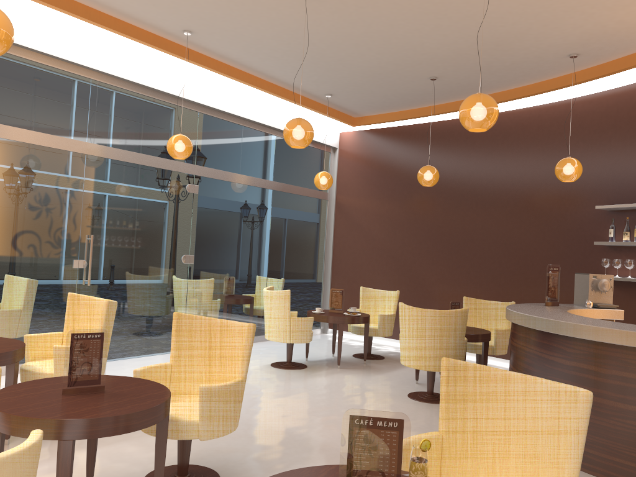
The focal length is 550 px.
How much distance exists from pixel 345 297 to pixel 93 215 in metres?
4.94

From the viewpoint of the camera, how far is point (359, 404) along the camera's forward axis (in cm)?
551

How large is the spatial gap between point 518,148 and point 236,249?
4489 millimetres

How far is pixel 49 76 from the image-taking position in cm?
615

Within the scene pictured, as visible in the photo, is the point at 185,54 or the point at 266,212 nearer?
the point at 185,54

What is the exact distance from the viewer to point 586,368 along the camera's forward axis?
3819 millimetres

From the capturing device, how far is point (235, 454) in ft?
13.1

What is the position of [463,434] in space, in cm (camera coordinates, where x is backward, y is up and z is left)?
(-258, -92, -68)

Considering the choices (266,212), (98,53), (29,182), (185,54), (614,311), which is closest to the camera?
(614,311)

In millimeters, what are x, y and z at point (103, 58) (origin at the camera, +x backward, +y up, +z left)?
(-6560, 2142, 2556)

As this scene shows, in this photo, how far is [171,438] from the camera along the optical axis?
127 inches

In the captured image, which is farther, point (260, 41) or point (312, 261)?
point (312, 261)

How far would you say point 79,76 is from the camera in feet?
21.1

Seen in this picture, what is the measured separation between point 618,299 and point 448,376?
5.17 meters

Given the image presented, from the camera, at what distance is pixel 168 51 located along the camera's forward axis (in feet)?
22.2

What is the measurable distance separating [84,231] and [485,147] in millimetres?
5868

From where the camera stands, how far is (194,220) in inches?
308

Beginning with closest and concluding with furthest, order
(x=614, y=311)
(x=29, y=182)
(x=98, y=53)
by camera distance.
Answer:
(x=614, y=311) → (x=29, y=182) → (x=98, y=53)

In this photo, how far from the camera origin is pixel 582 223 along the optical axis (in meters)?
7.27

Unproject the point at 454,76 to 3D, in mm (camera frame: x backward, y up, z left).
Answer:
(-7503, 2204, -1865)

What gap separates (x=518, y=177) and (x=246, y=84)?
4192 millimetres

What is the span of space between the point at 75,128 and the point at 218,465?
14.5 ft

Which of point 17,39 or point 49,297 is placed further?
point 49,297
